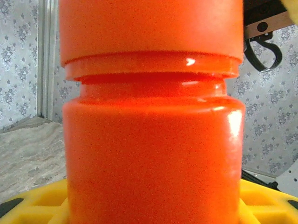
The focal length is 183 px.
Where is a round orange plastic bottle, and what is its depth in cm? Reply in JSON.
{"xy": [154, 140], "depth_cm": 4.6}
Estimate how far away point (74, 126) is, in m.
0.051
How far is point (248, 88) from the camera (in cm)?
62.0
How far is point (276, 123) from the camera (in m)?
0.638
